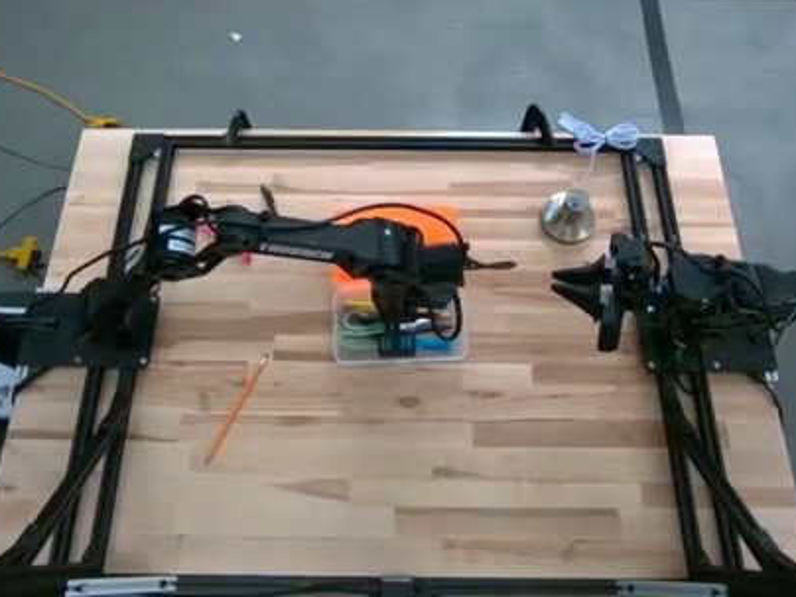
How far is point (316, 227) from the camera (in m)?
0.754
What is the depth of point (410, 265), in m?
0.811
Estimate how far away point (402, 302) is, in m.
0.903
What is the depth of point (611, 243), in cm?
91.9
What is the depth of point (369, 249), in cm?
76.5
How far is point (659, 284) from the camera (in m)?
0.850
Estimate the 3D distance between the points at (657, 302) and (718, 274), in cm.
10.0
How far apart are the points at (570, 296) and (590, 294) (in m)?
0.036
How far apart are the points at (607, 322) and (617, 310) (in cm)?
2.8
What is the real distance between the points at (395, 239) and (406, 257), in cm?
4.3
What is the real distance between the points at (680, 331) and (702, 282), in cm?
17.8
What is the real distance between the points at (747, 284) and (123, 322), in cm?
85.8
